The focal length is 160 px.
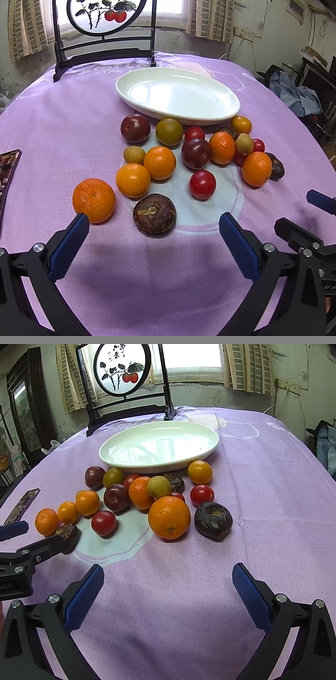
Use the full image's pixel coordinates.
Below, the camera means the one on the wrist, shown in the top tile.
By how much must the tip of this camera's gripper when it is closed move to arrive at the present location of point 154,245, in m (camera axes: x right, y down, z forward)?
(0.000, 0.038, 0.010)

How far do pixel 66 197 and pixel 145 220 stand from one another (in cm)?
10.2

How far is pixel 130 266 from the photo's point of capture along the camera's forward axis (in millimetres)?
123

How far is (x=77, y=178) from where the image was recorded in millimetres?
175

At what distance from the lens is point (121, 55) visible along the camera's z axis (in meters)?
0.44

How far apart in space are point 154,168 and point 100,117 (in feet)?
0.53

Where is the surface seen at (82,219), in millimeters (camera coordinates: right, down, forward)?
(-59, 36, 95)

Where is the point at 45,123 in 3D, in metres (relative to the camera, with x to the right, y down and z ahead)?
(-0.233, -0.088, 0.231)

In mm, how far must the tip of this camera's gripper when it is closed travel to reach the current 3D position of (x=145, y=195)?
45

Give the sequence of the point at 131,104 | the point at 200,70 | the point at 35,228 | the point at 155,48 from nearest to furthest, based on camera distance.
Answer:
the point at 35,228 → the point at 131,104 → the point at 200,70 → the point at 155,48

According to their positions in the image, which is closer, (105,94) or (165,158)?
(165,158)

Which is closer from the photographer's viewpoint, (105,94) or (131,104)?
(131,104)

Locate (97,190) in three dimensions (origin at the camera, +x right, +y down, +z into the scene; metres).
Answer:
(-0.065, 0.021, 0.137)

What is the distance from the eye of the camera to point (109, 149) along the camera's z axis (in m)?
0.21

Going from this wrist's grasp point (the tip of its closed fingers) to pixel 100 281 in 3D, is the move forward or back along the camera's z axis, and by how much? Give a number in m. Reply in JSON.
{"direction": "back", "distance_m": 0.020}

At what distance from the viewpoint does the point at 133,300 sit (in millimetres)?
103

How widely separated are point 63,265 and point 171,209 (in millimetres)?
103

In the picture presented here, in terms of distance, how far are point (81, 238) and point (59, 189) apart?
105mm

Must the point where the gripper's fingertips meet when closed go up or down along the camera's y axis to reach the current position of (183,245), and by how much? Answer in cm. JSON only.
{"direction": "down", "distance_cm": 3.9}

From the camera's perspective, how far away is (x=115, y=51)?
427 millimetres

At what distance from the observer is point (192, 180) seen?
167 mm

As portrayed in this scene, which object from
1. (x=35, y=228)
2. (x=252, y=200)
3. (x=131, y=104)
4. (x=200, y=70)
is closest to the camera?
(x=35, y=228)

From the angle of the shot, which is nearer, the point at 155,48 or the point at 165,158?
the point at 165,158

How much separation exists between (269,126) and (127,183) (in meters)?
0.33

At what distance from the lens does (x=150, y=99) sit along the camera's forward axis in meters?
0.29

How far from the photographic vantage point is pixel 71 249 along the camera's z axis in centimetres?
7.3
